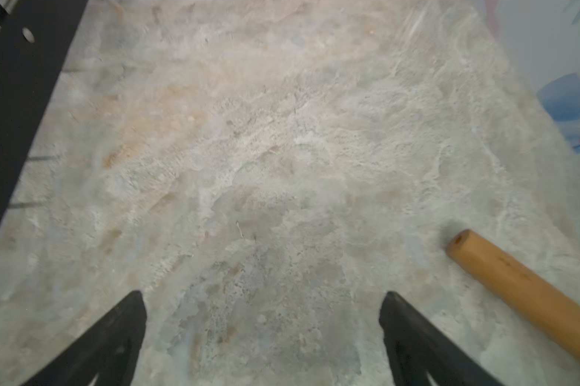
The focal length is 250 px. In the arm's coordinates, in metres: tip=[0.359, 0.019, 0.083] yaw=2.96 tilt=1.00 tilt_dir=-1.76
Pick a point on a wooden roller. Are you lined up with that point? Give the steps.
Wooden roller: at (527, 288)
Where the gripper would land if lowered straight down: (265, 313)
Gap right in the picture ≈ 0.154 m
Gap up in the picture ≈ 0.013 m
Picture right, in the arm's axes = (cos(yaw), sin(yaw)) = (cos(2.96), sin(2.96)) = (-0.984, 0.181)
Picture up, in the arm's axes = (-sin(yaw), cos(yaw)) = (-0.181, -0.984)
Move = gap right * picture right + gap up * picture up = 0.154 * (-0.984, 0.181) + 0.013 * (-0.181, -0.984) = (-0.154, 0.015) m
Target = tip + move = (0.359, 0.019) + (-0.154, 0.015) = (0.205, 0.034) m
Length of the move = sqrt((-0.154)^2 + 0.015^2) = 0.155 m
Lined up (within 0.02 m)? 0.155 >= 0.02, so no
